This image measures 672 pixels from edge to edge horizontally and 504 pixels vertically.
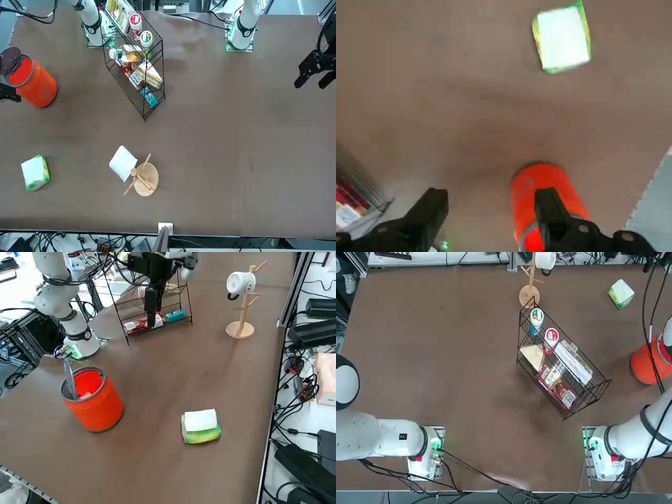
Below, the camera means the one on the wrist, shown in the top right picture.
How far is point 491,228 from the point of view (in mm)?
662

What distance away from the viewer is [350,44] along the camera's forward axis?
475 mm

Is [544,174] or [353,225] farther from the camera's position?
[353,225]

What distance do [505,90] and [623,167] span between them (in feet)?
1.39

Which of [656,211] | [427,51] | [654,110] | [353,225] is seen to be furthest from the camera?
[656,211]

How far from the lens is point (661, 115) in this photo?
557 millimetres

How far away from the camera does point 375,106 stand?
0.52 meters

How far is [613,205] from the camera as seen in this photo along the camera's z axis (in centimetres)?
64.7

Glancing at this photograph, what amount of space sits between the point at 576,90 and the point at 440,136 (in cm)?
38.4

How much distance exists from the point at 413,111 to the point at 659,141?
69.5cm

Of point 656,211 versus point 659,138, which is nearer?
point 659,138

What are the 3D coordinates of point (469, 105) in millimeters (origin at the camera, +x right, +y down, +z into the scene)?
(-95, -59, 531)

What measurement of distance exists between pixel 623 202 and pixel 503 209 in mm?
385

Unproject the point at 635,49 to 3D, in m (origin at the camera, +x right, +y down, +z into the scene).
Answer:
(0.322, -0.195, 0.499)

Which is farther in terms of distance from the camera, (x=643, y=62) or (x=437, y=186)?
(x=437, y=186)

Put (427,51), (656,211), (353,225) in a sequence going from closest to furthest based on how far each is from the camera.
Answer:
1. (427,51)
2. (353,225)
3. (656,211)

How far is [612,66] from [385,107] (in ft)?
1.95

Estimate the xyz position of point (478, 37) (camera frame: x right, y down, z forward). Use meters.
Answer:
(-0.064, -0.216, 0.479)

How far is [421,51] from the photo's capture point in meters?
0.48

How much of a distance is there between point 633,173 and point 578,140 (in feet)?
0.70

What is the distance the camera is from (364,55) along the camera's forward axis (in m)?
0.48

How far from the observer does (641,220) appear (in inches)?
67.04

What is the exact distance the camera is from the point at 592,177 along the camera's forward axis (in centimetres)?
61.2
